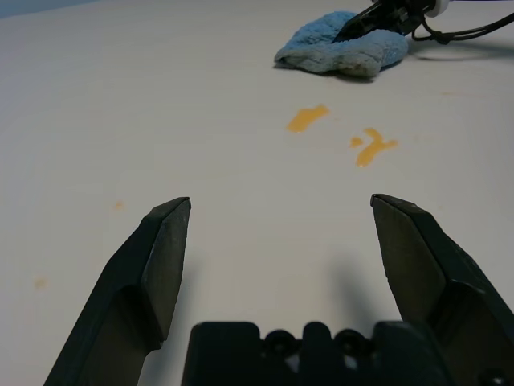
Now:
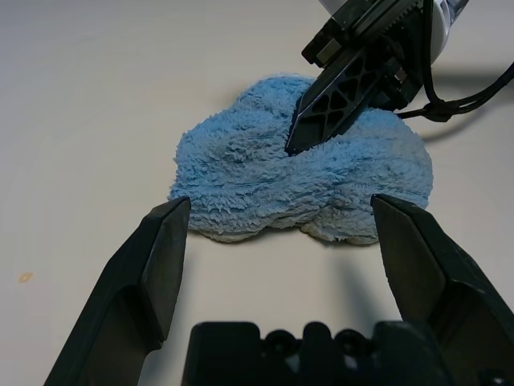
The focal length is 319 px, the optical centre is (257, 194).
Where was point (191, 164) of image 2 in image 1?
moved
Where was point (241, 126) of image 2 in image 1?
moved
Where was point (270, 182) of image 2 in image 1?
moved
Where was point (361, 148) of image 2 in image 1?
moved
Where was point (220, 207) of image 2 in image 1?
moved
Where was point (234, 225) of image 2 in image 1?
moved
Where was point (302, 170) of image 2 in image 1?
moved
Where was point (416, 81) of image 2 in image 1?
moved
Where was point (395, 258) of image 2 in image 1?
on the gripper
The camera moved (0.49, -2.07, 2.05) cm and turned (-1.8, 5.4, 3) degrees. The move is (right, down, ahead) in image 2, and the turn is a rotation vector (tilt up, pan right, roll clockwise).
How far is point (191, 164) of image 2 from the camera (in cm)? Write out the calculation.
Same point in image 1: it moved, so can't triangulate
Estimated depth ~ 16.3 cm
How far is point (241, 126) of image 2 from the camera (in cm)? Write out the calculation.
Same point in image 1: it moved, so can't triangulate
Estimated depth ~ 16.0 cm
